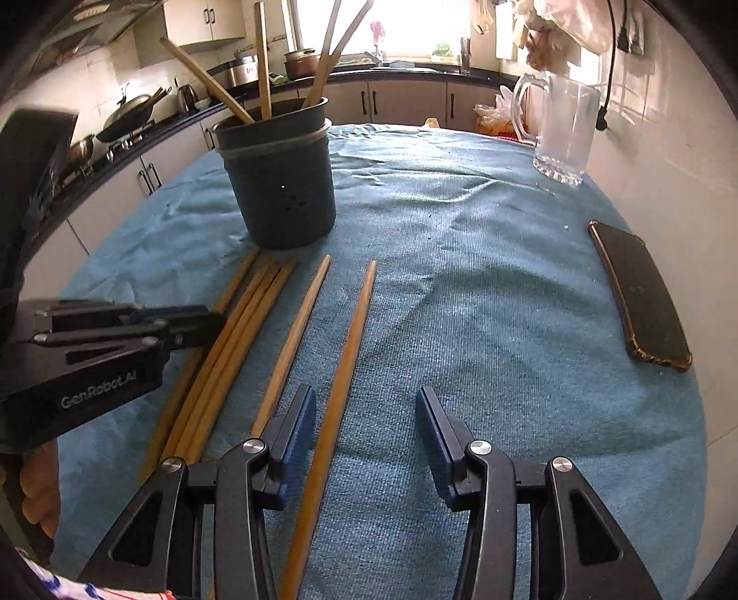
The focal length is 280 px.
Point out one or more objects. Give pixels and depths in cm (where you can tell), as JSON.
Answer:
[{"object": "glass mug", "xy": [563, 129]}, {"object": "dark perforated utensil holder", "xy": [282, 185], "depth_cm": 16.3}, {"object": "dark phone", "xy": [646, 296]}]

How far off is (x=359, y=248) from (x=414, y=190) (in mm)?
103

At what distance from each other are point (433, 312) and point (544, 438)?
93 millimetres

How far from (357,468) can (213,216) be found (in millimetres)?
275

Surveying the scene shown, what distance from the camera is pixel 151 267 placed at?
0.213 m

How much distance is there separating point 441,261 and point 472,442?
0.435ft

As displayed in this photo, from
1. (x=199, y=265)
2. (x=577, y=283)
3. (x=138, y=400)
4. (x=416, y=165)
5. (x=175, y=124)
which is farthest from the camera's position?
(x=175, y=124)

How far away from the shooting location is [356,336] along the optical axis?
15.0 cm

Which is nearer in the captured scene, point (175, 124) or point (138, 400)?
point (138, 400)

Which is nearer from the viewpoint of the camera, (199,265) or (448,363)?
(448,363)

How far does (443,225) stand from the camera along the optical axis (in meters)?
0.210

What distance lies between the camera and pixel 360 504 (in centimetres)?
9.9

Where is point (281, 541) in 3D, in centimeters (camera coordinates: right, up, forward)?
(-3.5, -9.4, 8.9)

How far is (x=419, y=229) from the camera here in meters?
0.208

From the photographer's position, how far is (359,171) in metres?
0.285

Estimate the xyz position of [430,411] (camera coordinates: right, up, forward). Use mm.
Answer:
(24, -34, 97)

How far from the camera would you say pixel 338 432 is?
0.395 feet

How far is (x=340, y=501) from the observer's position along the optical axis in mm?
101
